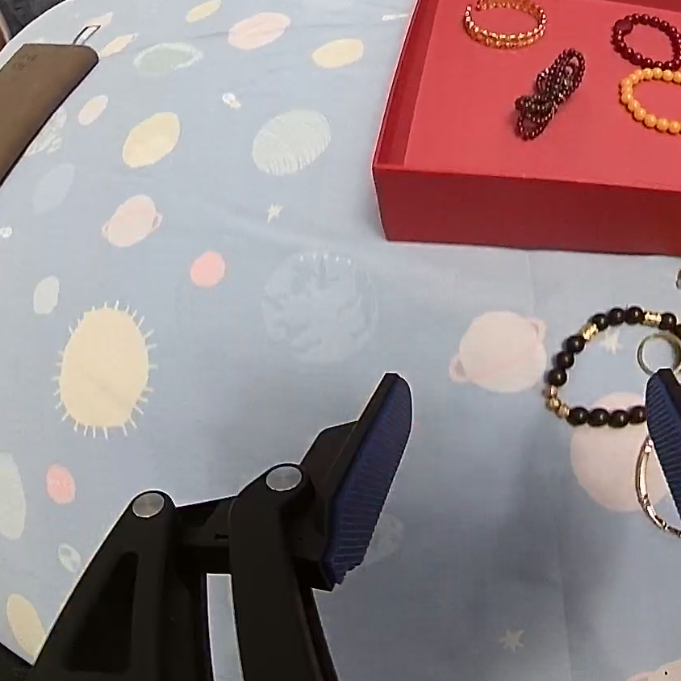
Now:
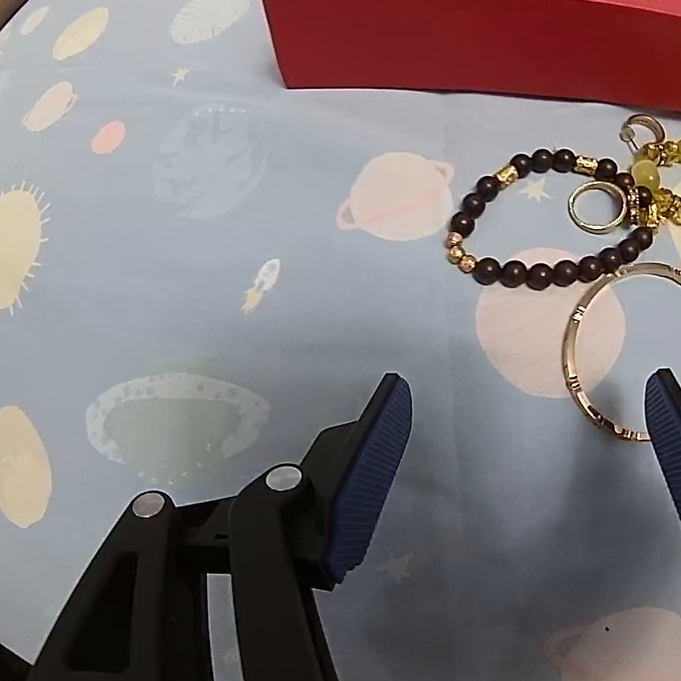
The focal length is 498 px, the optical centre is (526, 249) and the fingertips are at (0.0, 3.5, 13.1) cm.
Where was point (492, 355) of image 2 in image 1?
[582, 481]
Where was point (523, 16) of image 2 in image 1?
[594, 197]
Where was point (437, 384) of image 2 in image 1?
[542, 505]
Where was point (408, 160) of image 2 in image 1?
[507, 319]
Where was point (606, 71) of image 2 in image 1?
[663, 231]
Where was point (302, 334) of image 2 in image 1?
[429, 469]
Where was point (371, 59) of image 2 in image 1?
[469, 226]
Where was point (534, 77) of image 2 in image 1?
[604, 238]
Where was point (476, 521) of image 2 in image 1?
[571, 603]
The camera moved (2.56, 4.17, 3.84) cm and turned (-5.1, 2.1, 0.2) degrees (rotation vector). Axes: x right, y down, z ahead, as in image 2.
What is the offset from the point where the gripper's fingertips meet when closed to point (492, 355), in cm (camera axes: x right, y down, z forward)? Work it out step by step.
Same point in image 1: (582, 481)
Lens distortion: too large to triangulate
Depth: about 14.5 cm
Right of the camera = (x - centre x) * depth / focal length = (492 - 526) * 14.5 / 498 = -1.0 cm
Down from the camera = (y - centre y) * depth / focal length = (355 - 249) * 14.5 / 498 = 3.1 cm
Offset = (right, down, depth) - fingertips = (-1.0, 3.1, 14.5) - (0.0, 3.5, 13.1) = (-1.0, -0.4, 1.4) cm
Would closing now pinch that exact spot? maybe
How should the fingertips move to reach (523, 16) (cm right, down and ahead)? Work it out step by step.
Same point in image 1: (594, 197)
Lens distortion: too large to triangulate
Depth: about 15.5 cm
Right of the camera: about -0.1 cm
Down from the camera: about -7.9 cm
Offset = (right, down, depth) - fingertips = (-0.1, -7.9, 15.5) - (0.0, 3.5, 13.1) = (-0.1, -11.4, 2.4) cm
Would closing now pinch that exact spot? no
